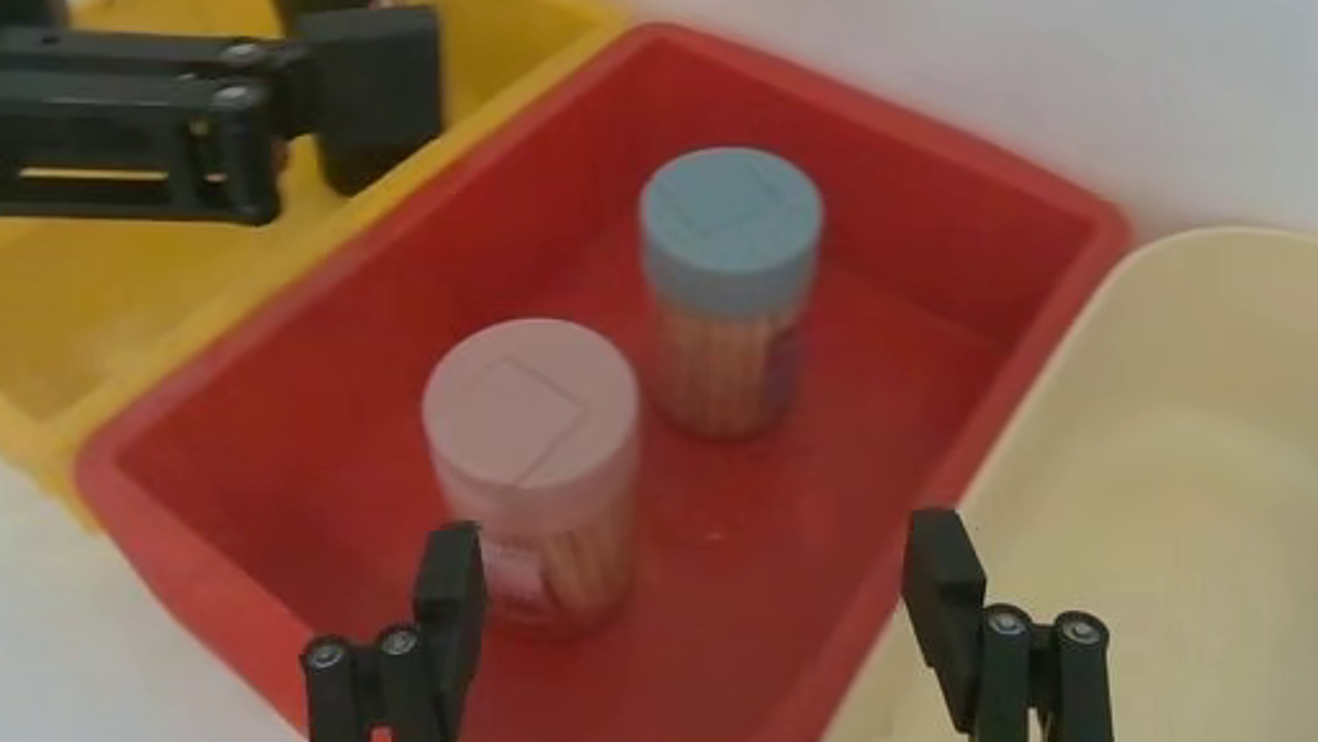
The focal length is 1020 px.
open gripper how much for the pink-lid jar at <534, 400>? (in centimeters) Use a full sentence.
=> The real width of the pink-lid jar at <534, 400> is roughly 4.6 centimeters.
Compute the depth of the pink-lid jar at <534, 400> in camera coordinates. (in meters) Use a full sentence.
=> Along the camera's viewing axis, the pink-lid jar at <534, 400> is 0.235 meters out.
